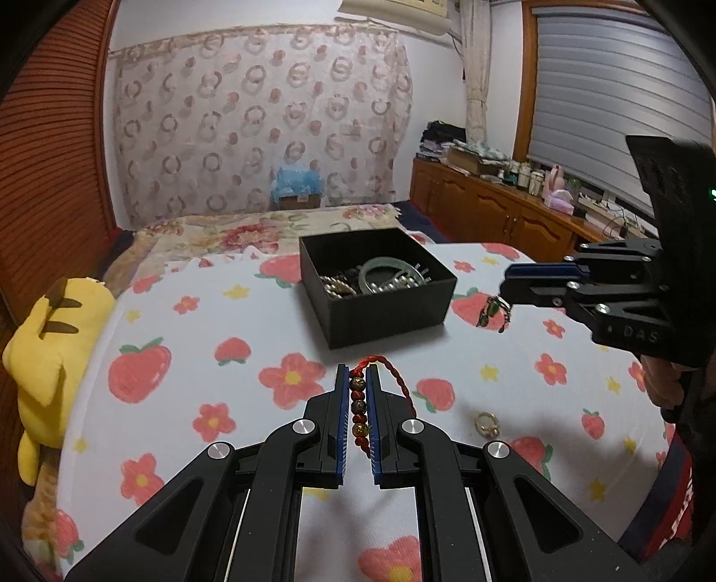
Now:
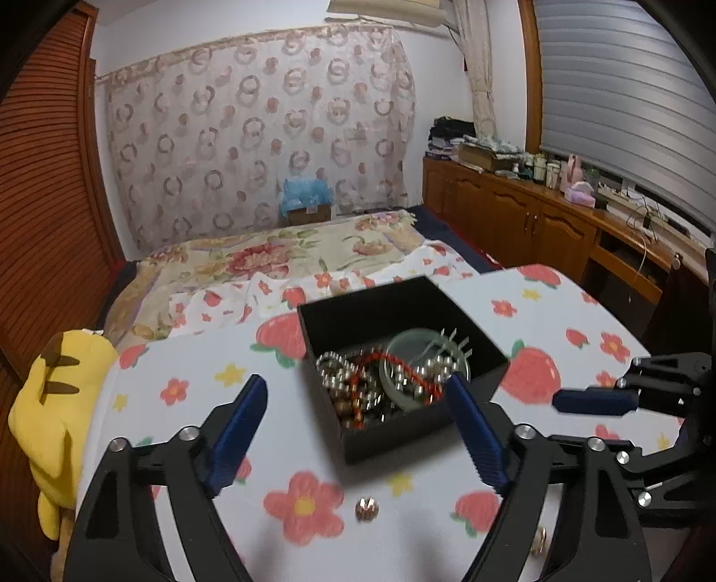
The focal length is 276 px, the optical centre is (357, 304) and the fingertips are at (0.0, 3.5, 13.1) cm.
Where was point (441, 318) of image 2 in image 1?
[408, 256]
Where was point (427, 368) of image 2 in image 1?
[394, 284]
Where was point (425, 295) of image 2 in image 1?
[397, 241]
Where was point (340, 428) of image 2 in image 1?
[328, 299]
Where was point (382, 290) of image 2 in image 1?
[365, 234]
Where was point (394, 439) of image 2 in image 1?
[368, 322]
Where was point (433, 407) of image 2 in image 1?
[398, 293]
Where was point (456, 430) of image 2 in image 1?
[414, 335]
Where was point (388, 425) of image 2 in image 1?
[365, 299]
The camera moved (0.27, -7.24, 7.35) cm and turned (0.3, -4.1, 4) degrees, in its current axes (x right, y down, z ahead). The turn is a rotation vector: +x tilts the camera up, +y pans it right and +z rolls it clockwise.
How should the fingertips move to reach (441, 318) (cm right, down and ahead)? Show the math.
Match in image 1: (408, 256)
Lens distortion: small
Corrected for the turn = (408, 256) rotated by (-0.3, 4.1, -4) degrees = (425, 253)
Shift in y = 253 - 318 = -65 px
Pixels from centre = 253 - 304 = -51 px
Depth = (focal length × move down - pixels from centre × move ahead) / shift = (276 × (-7.24) - (-51) × 7.35) / (-65) = (-1998.24 - (-374.85)) / (-65) = -1623.39 / (-65) = 25.0 cm
Right of the camera ≈ 7.8 cm
Down from the camera ≈ 1.2 cm
Offset = (right, down, depth) - fingertips = (7.8, 1.2, 25.0) - (0.0, 3.5, 13.1) = (7.8, -2.3, 11.9) cm
Between the fingers? no
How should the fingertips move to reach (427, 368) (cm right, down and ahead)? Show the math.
Match in image 1: (394, 284)
Lens distortion: small
Corrected for the turn = (394, 284) rotated by (-0.3, 4.1, -4) degrees = (413, 282)
Shift in y = 282 - 368 = -86 px
Pixels from centre = 282 - 304 = -22 px
Depth = (focal length × move down - pixels from centre × move ahead) / shift = (276 × (-7.24) - (-22) × 7.35) / (-86) = (-1998.24 - (-161.7)) / (-86) = -1836.54 / (-86) = 21.4 cm
Right of the camera ≈ 5.6 cm
Down from the camera ≈ 5.1 cm
Offset = (right, down, depth) - fingertips = (5.6, 5.1, 21.4) - (0.0, 3.5, 13.1) = (5.6, 1.6, 8.3) cm
Between the fingers? no
